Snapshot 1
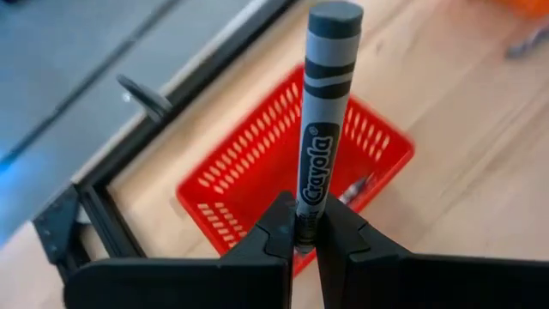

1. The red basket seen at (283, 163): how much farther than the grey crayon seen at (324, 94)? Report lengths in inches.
Approx. 8.2 inches
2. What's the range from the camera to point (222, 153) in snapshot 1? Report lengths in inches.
Approx. 9.0 inches
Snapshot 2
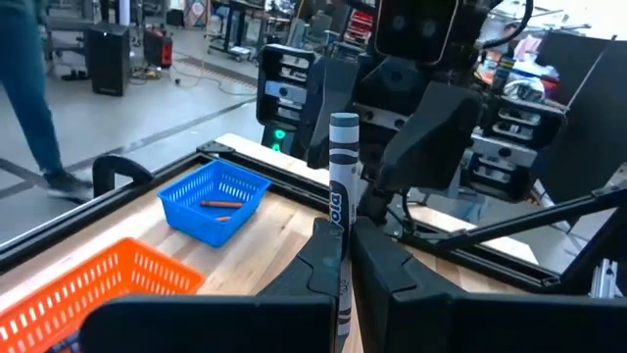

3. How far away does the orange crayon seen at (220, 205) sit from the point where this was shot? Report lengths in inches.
Approx. 21.4 inches
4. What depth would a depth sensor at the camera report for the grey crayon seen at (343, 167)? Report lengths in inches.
Approx. 3.8 inches
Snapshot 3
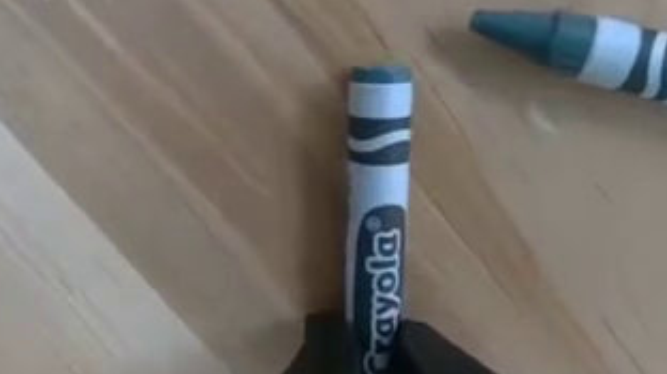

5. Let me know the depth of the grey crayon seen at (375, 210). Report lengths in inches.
Approx. 3.8 inches
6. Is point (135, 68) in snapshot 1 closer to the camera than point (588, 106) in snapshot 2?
Yes
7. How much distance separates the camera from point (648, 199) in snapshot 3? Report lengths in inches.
Approx. 3.9 inches
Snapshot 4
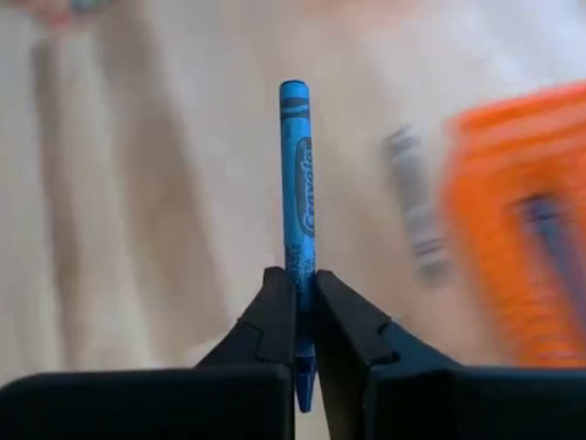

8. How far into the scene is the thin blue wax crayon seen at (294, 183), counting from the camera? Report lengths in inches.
Approx. 3.9 inches
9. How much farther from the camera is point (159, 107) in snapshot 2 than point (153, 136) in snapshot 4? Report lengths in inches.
115.1 inches
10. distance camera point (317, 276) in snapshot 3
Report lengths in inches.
Approx. 4.2 inches
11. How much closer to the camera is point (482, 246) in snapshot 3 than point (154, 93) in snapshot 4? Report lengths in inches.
5.8 inches
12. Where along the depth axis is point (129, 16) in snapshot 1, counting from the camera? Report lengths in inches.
Approx. 66.7 inches
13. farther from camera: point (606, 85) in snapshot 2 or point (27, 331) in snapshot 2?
Point (606, 85) in snapshot 2
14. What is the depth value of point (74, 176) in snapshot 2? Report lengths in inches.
Approx. 74.2 inches
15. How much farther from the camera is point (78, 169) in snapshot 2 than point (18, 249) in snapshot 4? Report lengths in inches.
69.1 inches
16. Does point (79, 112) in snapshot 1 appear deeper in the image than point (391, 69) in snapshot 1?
Yes
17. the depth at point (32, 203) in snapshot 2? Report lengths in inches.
Approx. 63.7 inches
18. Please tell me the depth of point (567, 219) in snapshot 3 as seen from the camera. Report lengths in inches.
Approx. 4.0 inches
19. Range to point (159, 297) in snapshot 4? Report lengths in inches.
Approx. 8.0 inches
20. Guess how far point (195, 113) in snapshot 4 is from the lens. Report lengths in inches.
Approx. 9.7 inches
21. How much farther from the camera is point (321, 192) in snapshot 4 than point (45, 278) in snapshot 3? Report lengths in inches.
4.6 inches
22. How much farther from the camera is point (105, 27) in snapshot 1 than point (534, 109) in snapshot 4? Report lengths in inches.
60.4 inches
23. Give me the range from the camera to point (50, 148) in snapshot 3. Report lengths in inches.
Approx. 4.2 inches
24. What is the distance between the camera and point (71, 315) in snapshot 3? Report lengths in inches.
Approx. 4.5 inches
